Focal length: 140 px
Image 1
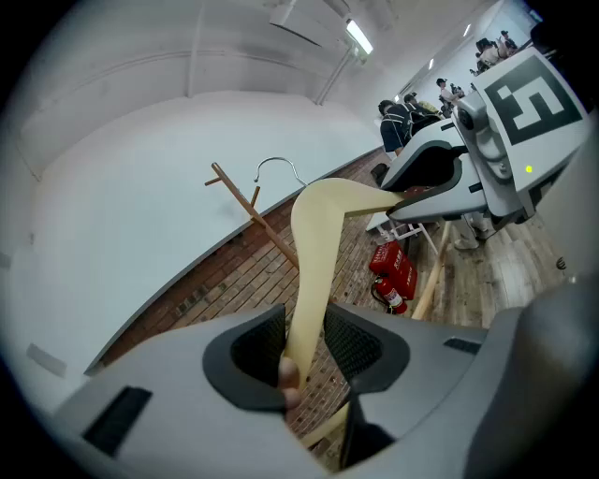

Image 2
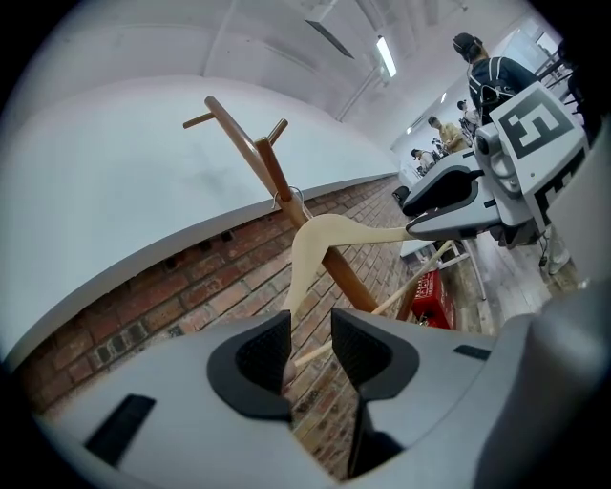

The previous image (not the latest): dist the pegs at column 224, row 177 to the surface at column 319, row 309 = 69.3cm.
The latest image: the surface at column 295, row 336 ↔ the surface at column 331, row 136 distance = 156.6cm.
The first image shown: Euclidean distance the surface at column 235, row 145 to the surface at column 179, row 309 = 111.6cm.
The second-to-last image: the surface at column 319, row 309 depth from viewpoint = 9.2cm.
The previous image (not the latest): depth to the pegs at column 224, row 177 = 57.7cm.
